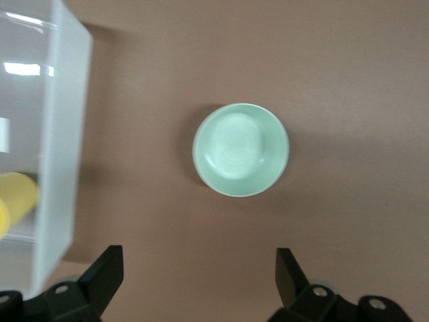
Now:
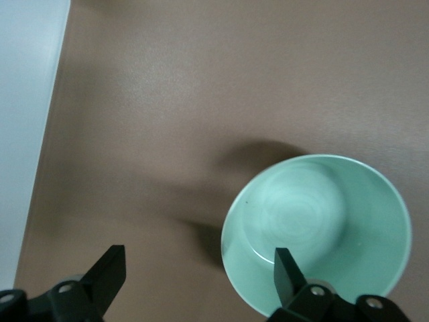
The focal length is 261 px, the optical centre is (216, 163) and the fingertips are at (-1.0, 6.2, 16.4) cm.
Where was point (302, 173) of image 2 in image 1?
[234, 119]
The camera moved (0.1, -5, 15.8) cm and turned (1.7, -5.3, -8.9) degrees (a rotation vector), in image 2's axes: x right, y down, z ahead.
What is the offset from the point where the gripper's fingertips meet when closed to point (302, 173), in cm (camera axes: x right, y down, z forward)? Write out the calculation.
Match in image 1: (234, 119)
Lens distortion: small
With the camera's turn undone = (234, 119) rotated by (-1.7, 5.3, 8.9) degrees = (264, 132)
Shift in y = 132 - 173 = -41 px
Pixels from centre = 132 - 163 = -31 px
Depth = (focal length × move down - pixels from centre × move ahead) / shift = (261 × (-5) - (-31) × 15.8) / (-41) = (-1305 - (-489.8)) / (-41) = -815.2 / (-41) = 19.9 cm
Right of the camera = (x - centre x) × depth / focal length = (302 - 216) × 19.9 / 261 = 6.6 cm
Down from the camera = (y - centre y) × depth / focal length = (173 - 163) × 19.9 / 261 = 0.8 cm
From the fingertips = (right, down, depth) - fingertips = (6.6, 0.8, 19.9) - (-1.0, 6.2, 16.4) = (7.6, -5.4, 3.5) cm
If I closed now, would that point be between the fingertips? no
